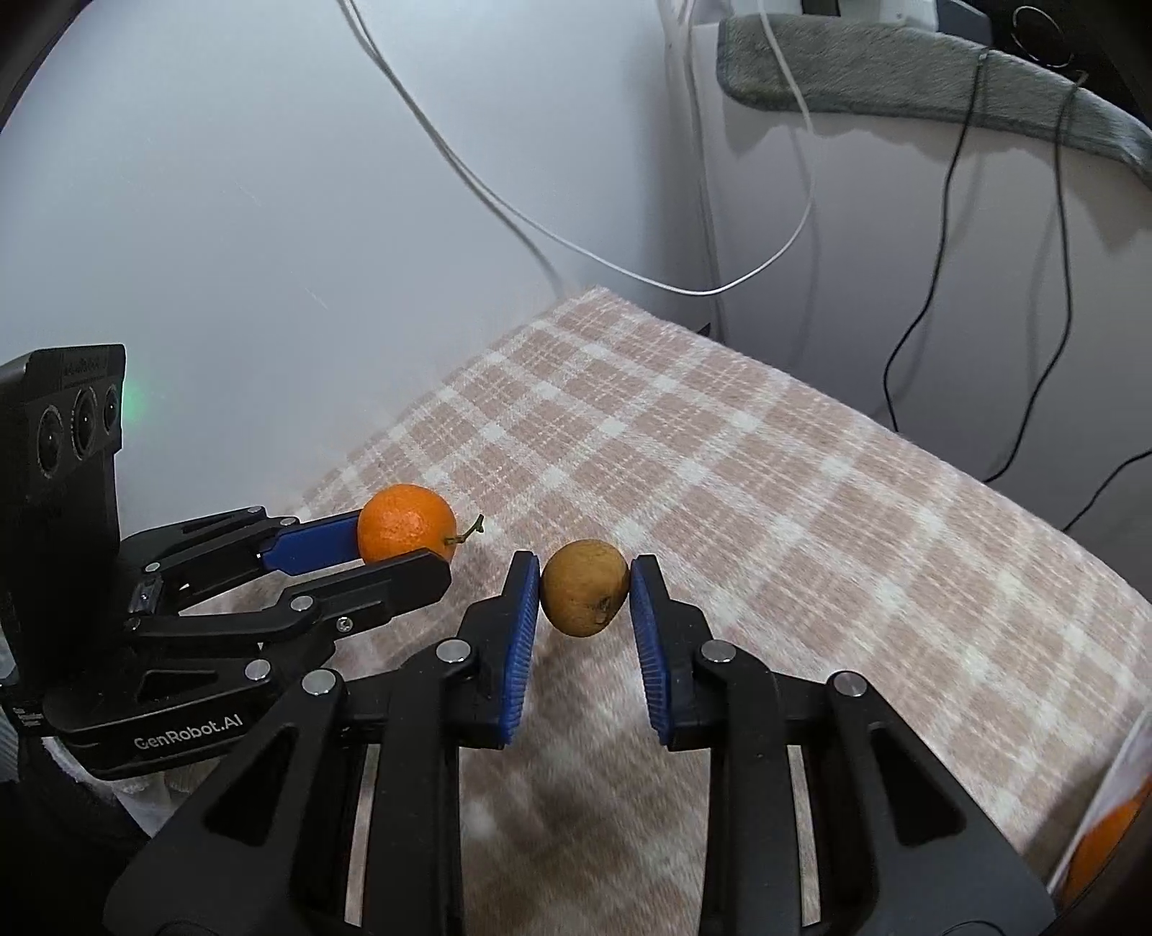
**xyz of the tangerine relative to the camera, in metres, axes x right, y down, z forward.**
(-0.057, 0.024, 0.136)

